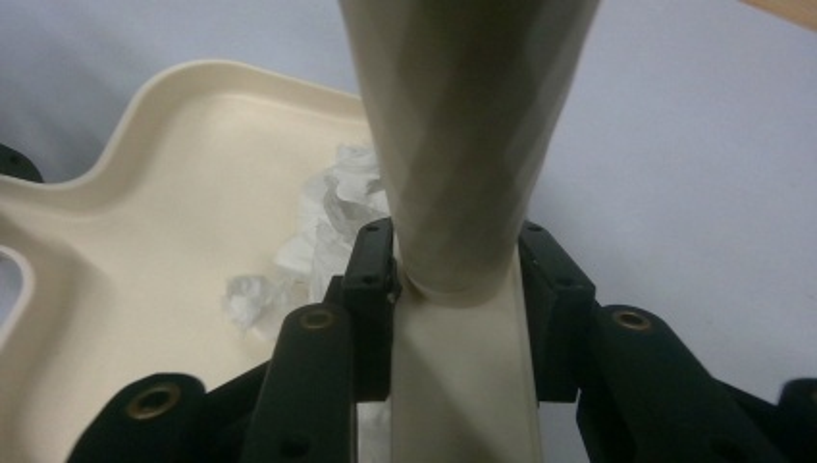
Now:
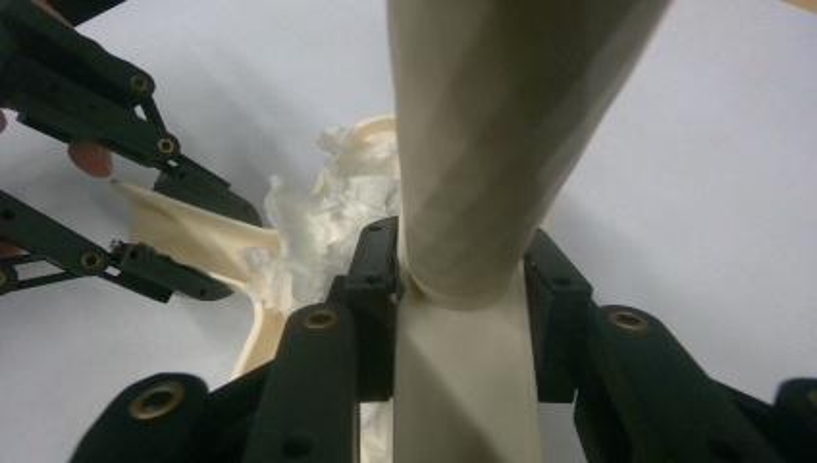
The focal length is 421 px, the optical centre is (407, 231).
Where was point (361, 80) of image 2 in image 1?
[199, 44]
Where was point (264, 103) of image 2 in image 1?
[89, 74]
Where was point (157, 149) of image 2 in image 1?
moved
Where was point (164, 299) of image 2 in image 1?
moved
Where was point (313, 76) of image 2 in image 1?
[145, 43]
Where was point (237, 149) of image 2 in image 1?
[55, 127]
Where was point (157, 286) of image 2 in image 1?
moved
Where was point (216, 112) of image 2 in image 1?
[30, 88]
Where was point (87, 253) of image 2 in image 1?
moved
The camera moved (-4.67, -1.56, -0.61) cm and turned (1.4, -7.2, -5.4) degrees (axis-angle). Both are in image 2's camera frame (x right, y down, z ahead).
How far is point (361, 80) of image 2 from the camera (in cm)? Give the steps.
Same point in image 1: (199, 44)
Lens distortion: small
Without the rotation = (199, 44) rotated by (-1.4, 7.2, 5.4) degrees = (280, 50)
Parallax in x = 280 − 361 = -81 px
Pixels from centre = 280 − 407 = -127 px
Depth = (focal length × move right − pixels from centre × move ahead) / parallax = (421 × (-4.67) − (-127) × (-0.61)) / (-81) = (-1966.07 − 77.47) / (-81) = -2043.54 / (-81) = 25.2 cm
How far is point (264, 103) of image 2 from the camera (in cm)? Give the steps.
Same point in image 1: (89, 74)
Lens distortion: small
Without the rotation = (89, 74) rotated by (-1.4, 7.2, 5.4) degrees = (181, 73)
Parallax in x = 181 − 264 = -83 px
Pixels from centre = 181 − 407 = -226 px
Depth = (focal length × move right − pixels from centre × move ahead) / parallax = (421 × (-4.67) − (-226) × (-0.61)) / (-83) = (-1966.07 − 137.86) / (-83) = -2103.93 / (-83) = 25.3 cm
